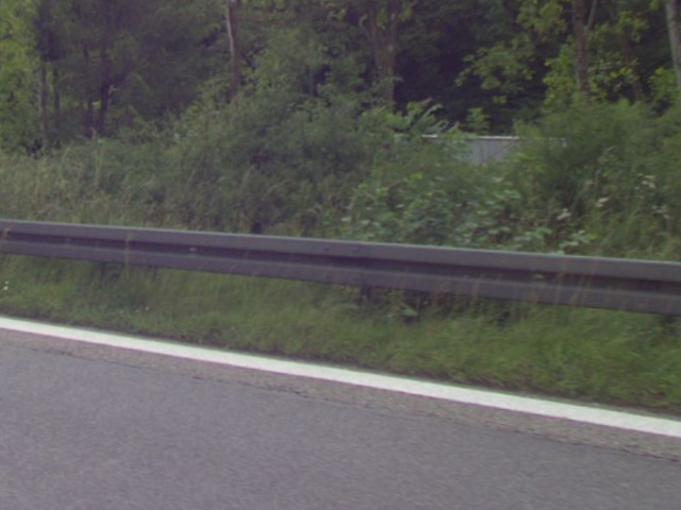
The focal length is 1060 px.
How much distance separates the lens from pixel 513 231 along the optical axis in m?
8.63

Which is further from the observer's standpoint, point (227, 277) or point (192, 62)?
point (192, 62)

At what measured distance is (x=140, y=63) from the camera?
25.6 m

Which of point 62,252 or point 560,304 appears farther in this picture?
point 62,252

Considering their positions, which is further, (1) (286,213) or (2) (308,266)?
(1) (286,213)

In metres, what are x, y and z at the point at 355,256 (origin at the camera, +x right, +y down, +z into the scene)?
(0.09, 0.01, 7.66)

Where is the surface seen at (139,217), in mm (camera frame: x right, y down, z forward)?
(-1855, -316, 9869)

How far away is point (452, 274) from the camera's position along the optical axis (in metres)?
7.36

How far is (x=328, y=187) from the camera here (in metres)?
10.5

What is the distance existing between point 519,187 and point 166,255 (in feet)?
11.1

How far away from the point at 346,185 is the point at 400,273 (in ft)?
10.1

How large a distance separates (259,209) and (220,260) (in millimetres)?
2446

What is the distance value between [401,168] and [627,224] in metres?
2.01

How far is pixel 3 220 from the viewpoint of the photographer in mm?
10699

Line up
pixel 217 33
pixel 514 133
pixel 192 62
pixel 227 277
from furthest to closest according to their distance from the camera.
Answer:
pixel 217 33
pixel 192 62
pixel 514 133
pixel 227 277

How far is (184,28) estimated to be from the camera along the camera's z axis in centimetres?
2574

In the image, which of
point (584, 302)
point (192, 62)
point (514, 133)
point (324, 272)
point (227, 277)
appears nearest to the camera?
point (584, 302)

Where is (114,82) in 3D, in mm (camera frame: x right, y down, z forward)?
(-5748, -4298, 26866)

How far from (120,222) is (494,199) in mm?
3349

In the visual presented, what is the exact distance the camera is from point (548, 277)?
23.6 feet

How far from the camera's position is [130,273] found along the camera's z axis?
9.07m

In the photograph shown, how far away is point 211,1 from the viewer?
24698mm

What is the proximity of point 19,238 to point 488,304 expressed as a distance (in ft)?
13.4
